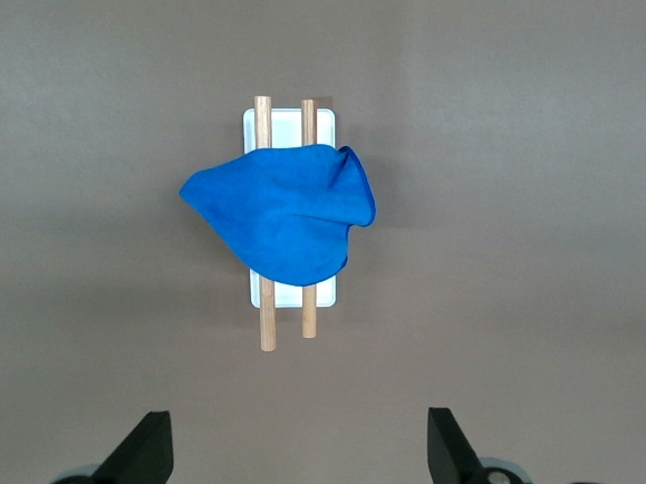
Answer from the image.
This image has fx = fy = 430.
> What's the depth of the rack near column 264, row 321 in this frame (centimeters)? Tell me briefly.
Maybe 41.9 centimetres.
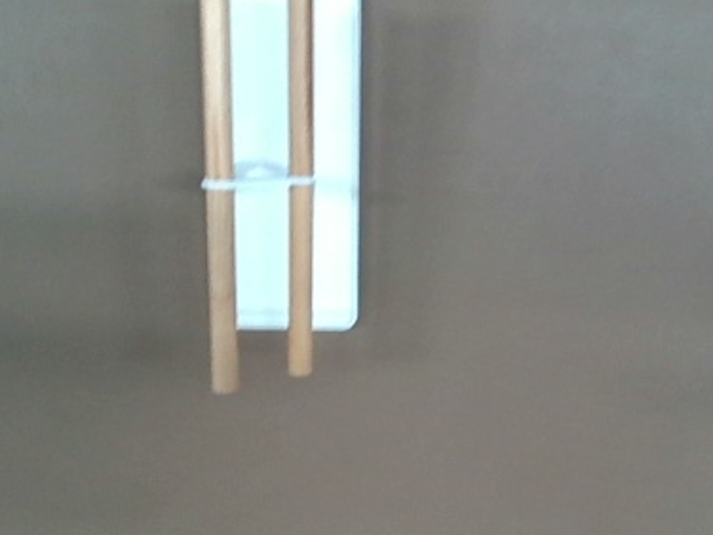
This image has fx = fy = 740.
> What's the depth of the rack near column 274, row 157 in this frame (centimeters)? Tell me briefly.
Maybe 51.3 centimetres.
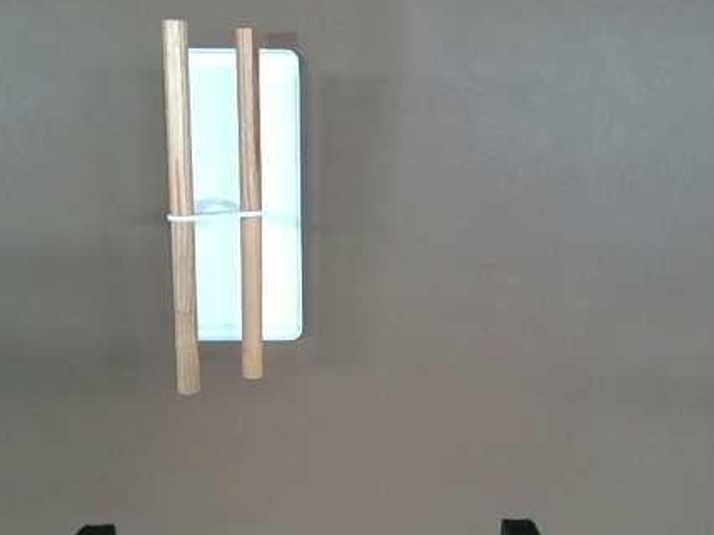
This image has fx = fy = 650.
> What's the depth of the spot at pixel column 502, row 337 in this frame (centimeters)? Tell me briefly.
Maybe 57.3 centimetres.
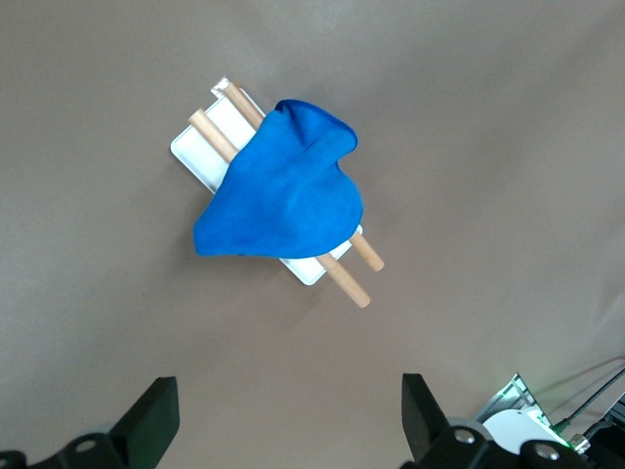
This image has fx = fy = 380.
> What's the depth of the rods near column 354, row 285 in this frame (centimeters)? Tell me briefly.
Maybe 37.5 centimetres.
